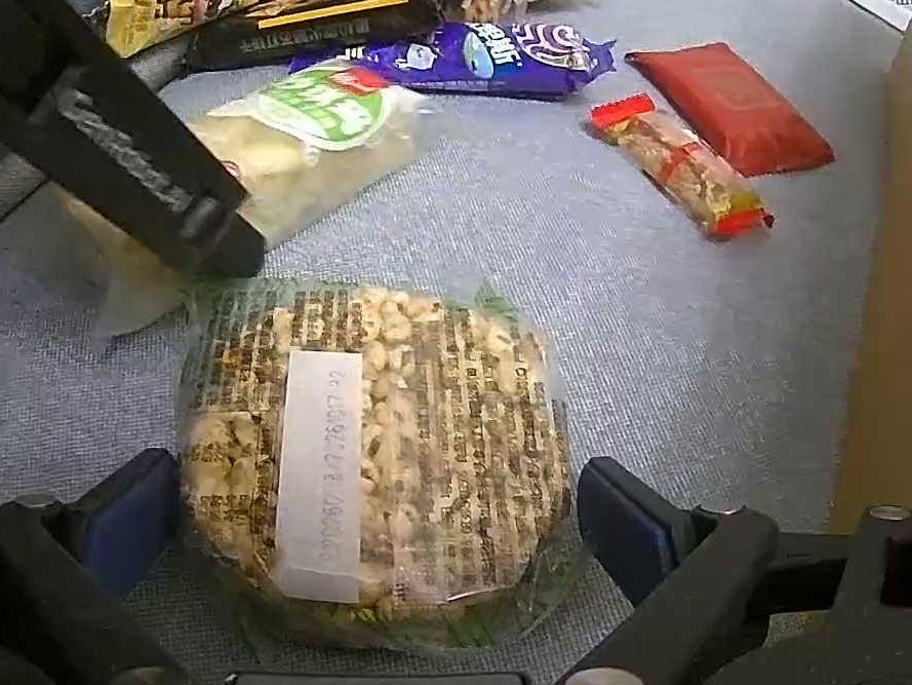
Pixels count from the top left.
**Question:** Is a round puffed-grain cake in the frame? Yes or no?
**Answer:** Yes

